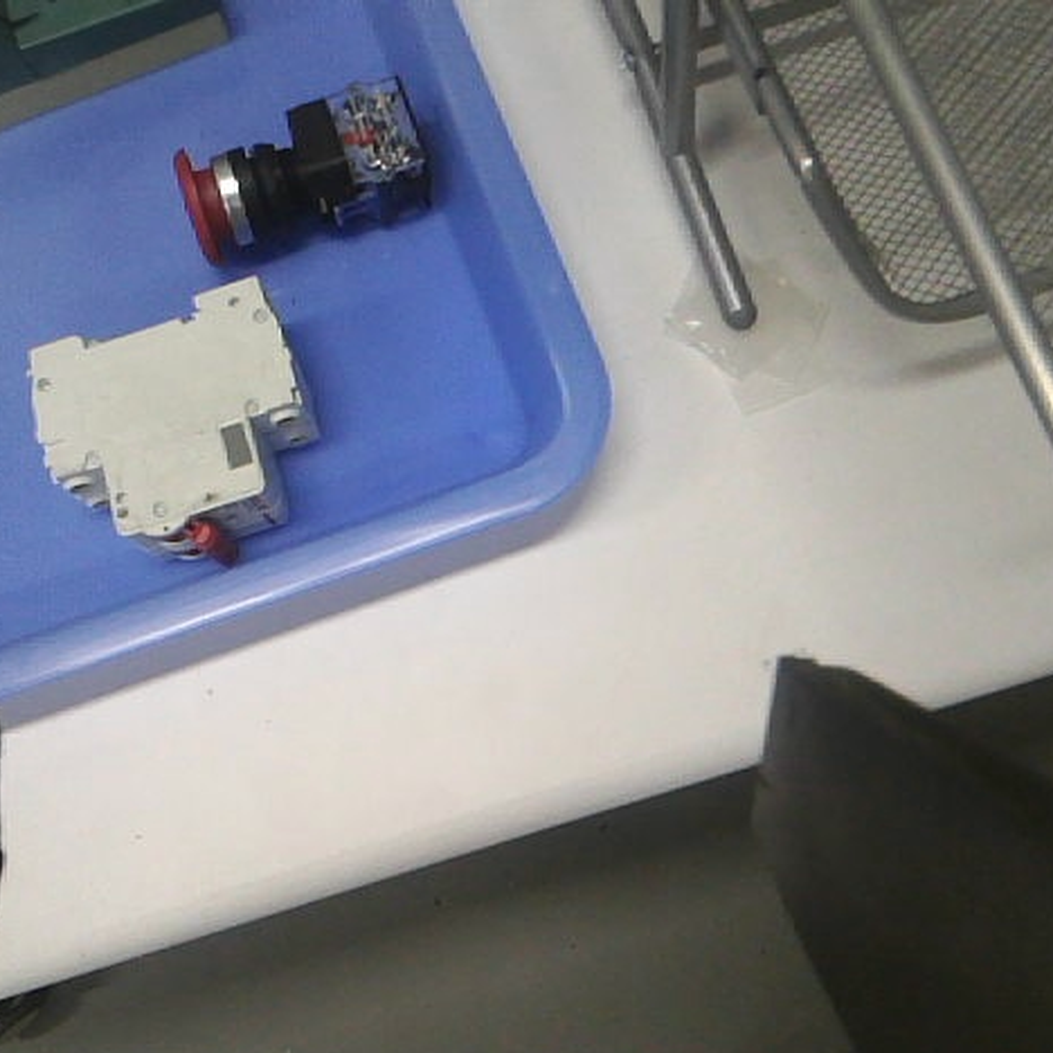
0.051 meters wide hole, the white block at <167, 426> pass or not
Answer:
Nope
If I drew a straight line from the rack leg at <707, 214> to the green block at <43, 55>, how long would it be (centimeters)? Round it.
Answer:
~22 centimeters
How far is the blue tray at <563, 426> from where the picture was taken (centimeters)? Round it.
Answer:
Approximately 31 centimeters.
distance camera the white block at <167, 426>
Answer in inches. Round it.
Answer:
It's 12 inches away.
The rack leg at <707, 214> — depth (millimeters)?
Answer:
332 millimeters from the camera.
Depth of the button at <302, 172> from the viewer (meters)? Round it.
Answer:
Close to 0.34 meters.
